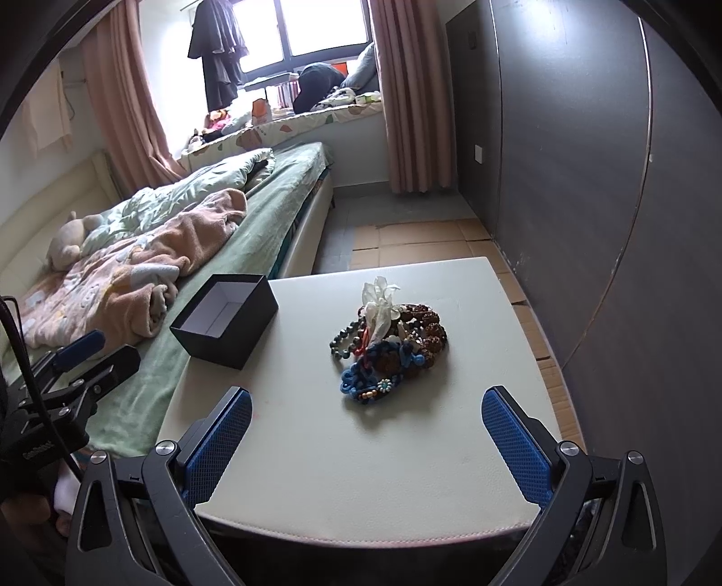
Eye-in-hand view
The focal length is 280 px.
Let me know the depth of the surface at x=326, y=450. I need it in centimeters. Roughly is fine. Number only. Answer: 23
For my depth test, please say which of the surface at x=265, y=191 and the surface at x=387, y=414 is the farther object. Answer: surface at x=265, y=191
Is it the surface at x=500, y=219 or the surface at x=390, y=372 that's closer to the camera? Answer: surface at x=390, y=372
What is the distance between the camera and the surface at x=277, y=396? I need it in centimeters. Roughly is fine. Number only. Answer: 28
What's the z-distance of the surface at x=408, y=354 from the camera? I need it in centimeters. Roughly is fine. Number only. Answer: 26
